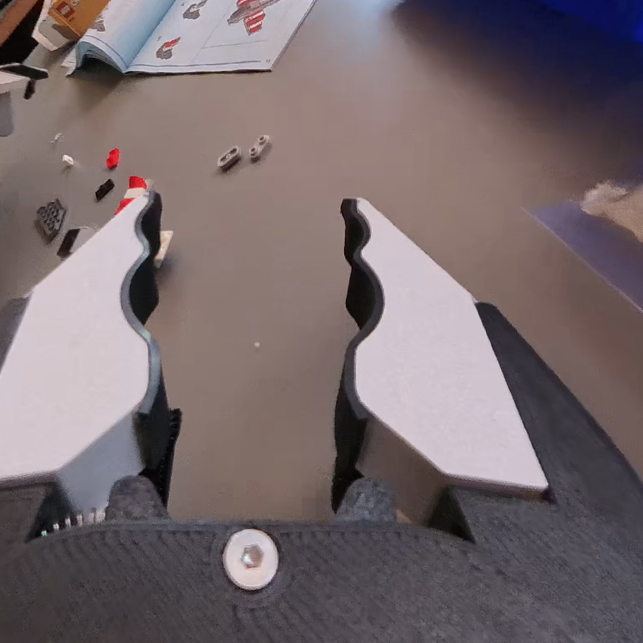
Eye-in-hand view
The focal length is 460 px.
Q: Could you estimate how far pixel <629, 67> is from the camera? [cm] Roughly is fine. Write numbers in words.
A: seventeen centimetres
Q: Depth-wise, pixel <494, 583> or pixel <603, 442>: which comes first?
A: pixel <494, 583>
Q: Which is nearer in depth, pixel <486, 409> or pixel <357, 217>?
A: pixel <486, 409>
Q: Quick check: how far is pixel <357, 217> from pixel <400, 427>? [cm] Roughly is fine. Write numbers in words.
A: six centimetres
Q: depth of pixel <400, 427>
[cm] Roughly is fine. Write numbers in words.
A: eight centimetres
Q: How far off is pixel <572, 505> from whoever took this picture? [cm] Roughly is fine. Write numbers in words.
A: seven centimetres
